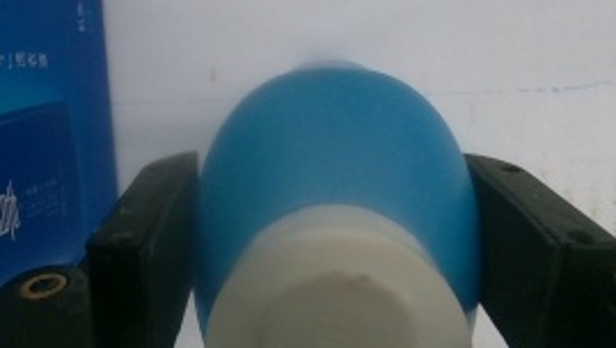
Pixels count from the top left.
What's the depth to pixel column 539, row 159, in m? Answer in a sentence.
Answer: From where the picture was taken, pixel column 539, row 159 is about 0.259 metres away.
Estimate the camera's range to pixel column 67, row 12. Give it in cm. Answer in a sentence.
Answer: The camera is separated from pixel column 67, row 12 by 21.3 centimetres.
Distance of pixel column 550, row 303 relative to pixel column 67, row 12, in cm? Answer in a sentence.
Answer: The estimated distance from pixel column 550, row 303 to pixel column 67, row 12 is 21.8 centimetres.
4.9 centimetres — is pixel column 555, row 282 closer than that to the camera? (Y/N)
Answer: N
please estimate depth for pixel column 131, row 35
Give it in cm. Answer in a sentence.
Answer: Pixel column 131, row 35 has a depth from the camera of 25.3 centimetres.
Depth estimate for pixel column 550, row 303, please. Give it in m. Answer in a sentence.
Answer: The depth of pixel column 550, row 303 is 0.074 metres.
